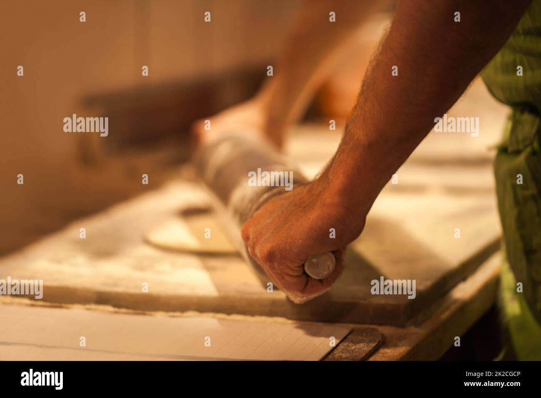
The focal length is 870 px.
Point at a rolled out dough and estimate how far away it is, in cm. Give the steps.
Location: (191, 234)
Edges: (150, 230), (229, 240)
Size in the image = √((229 − 150)² + (240 − 230)²) = 80 px
Real size ≈ 10.2 cm
Distance = focal length × real size / size in the image = 870 × 10.2 / 80 = 110.9 cm
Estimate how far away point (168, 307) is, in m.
0.94
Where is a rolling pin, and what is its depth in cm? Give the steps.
Location: (244, 197)
Edges: (213, 140), (317, 278)
Size in the image = √((317 − 213)² + (278 − 140)²) = 173 px
Real size ≈ 21.3 cm
Distance = focal length × real size / size in the image = 870 × 21.3 / 173 = 107.1 cm
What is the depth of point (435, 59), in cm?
75.2
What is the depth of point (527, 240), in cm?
95.7
